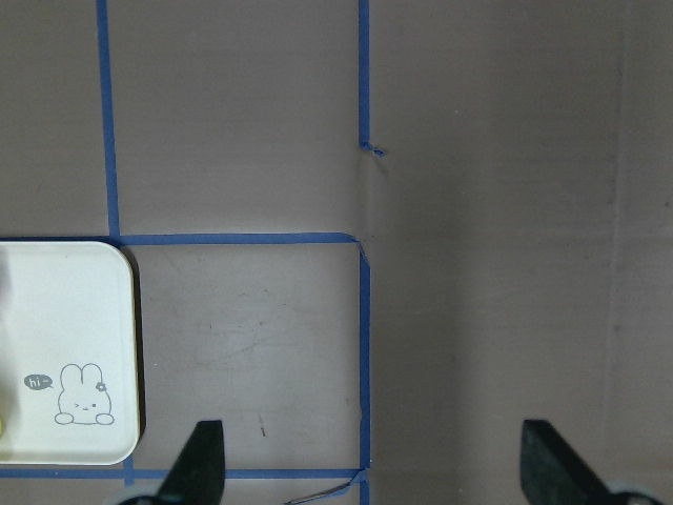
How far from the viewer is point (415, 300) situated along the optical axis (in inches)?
18.73

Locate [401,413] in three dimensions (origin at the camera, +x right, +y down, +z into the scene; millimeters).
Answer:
(62, 160, 489)

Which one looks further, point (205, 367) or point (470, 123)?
point (205, 367)

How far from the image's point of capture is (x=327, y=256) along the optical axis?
18.58 inches

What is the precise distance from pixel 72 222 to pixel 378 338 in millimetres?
318

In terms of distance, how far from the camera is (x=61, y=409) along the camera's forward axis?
0.492m

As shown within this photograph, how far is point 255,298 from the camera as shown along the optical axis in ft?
1.567

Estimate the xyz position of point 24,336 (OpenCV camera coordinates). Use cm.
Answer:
(-31.3, 8.1, 48.4)

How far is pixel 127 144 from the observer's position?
462 millimetres

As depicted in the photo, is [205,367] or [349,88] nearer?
[349,88]

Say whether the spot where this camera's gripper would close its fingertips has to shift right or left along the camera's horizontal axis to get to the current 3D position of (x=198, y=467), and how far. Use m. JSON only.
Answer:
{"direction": "left", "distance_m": 0.047}

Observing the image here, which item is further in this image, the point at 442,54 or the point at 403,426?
the point at 403,426

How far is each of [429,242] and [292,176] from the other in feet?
0.477

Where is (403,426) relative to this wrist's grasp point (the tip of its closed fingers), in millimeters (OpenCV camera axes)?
(52, 116, 330)

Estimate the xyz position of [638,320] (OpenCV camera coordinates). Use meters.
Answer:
(0.293, 0.064, 0.476)

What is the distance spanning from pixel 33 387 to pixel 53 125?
26.0 cm

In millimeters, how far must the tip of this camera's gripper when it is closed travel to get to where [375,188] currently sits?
327

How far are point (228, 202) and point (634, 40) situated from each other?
1.330 ft

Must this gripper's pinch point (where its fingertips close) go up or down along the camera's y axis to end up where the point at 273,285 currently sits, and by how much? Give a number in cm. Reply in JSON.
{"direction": "up", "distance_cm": 2.7}

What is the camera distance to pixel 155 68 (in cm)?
45.4

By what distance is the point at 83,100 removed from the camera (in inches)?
18.02

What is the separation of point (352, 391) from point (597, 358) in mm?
244

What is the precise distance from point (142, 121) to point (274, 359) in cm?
26.1

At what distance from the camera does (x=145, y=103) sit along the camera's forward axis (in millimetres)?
457

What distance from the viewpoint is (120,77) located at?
17.91 inches
